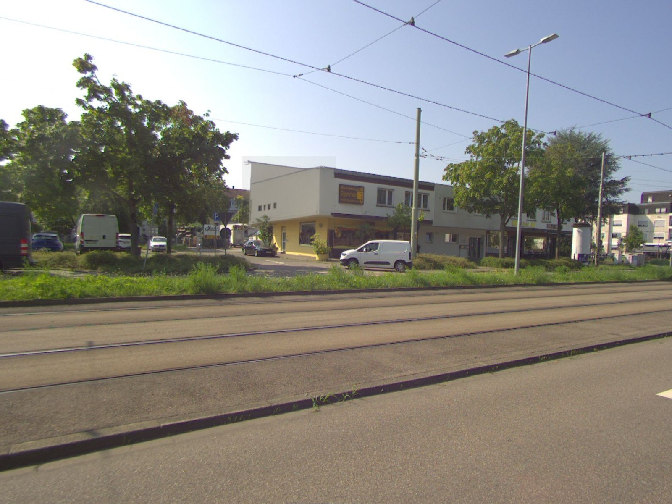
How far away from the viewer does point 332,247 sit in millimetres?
35473

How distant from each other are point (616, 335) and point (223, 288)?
843 cm

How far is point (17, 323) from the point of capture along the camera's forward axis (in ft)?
20.6

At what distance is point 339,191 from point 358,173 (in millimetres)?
2484

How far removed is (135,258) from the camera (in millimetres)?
18532

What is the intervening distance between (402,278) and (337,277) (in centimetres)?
251

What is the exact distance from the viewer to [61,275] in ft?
31.4

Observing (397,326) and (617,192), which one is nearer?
(397,326)

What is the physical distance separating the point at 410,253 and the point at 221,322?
1812 centimetres

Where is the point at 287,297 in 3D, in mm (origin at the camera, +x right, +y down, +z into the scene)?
(-1227, 1104, 10294)

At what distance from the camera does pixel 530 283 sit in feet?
56.8

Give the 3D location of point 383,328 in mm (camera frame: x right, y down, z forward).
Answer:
(818, 1285, 7256)

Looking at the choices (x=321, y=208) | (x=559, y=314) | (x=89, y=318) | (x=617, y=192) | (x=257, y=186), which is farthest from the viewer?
(x=617, y=192)

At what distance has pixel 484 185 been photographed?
30664mm

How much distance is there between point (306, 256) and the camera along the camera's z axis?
3234 cm

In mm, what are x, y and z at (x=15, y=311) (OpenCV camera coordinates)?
(-5697, 1010, 7124)

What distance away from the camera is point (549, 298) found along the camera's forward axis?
12.5 meters

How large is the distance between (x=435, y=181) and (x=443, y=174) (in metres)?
3.69

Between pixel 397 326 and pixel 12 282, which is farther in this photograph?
pixel 12 282

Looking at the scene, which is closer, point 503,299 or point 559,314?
point 559,314

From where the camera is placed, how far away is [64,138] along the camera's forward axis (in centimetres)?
1591

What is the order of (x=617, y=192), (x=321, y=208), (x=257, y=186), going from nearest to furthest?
(x=321, y=208) → (x=257, y=186) → (x=617, y=192)

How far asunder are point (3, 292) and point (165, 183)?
482 inches
